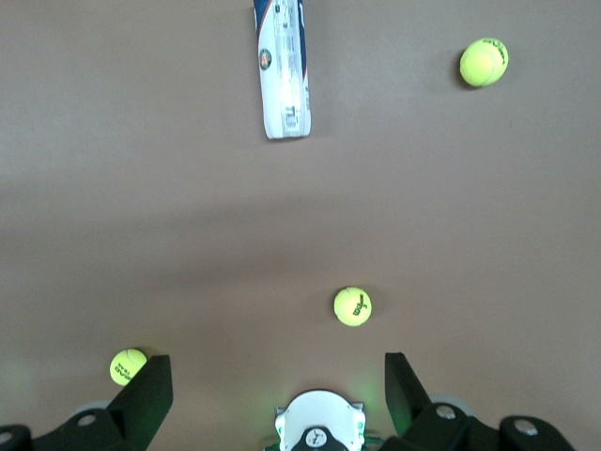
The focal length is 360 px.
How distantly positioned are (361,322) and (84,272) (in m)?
0.548

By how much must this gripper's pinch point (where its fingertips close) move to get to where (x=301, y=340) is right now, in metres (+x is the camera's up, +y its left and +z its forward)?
(-0.169, -0.009, 0.569)

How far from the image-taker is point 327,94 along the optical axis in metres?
0.611

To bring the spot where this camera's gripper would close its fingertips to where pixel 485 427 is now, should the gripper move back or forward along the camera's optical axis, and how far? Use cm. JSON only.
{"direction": "back", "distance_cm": 5.8}

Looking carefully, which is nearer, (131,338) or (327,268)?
(327,268)

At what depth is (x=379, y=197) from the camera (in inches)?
25.60

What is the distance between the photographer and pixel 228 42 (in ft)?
1.958

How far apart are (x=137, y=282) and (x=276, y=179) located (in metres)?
0.346

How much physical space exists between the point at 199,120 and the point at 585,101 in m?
0.646

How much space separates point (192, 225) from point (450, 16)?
561mm

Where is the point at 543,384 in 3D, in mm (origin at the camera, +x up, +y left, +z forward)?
(-321, -489, 732)

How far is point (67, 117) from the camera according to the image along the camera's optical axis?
636mm

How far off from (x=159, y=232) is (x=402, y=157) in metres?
0.467

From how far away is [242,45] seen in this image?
23.51 inches

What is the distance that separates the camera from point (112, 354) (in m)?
0.762

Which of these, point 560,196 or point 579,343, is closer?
point 560,196

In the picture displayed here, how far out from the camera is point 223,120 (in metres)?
0.629

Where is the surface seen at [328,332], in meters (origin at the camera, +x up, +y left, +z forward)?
(-0.210, -0.050, 0.724)

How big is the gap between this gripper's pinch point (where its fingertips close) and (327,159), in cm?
50.9

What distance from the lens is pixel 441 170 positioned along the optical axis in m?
0.633

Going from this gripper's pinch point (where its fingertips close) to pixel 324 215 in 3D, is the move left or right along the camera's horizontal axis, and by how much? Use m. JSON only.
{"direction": "right", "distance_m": 0.050}

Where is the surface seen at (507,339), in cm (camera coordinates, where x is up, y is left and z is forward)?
(-22.2, -40.3, 71.0)

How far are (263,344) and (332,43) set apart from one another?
22.55 inches

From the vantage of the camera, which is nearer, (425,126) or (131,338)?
(425,126)

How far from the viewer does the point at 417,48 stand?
1.916ft

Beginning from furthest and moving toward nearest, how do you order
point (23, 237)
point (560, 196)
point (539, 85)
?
point (23, 237)
point (560, 196)
point (539, 85)

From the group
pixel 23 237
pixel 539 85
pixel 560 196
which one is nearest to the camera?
pixel 539 85
